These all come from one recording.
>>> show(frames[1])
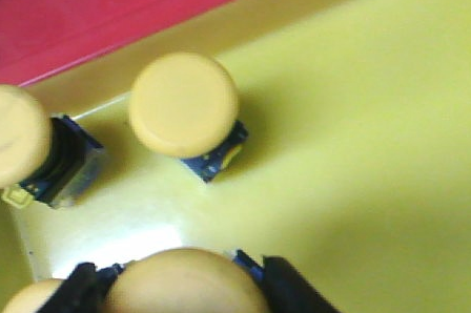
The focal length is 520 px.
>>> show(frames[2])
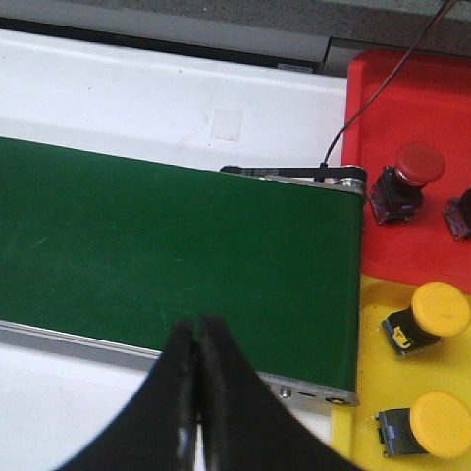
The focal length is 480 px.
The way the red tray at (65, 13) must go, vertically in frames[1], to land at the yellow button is down.
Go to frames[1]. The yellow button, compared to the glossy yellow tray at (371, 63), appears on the left side in the image.
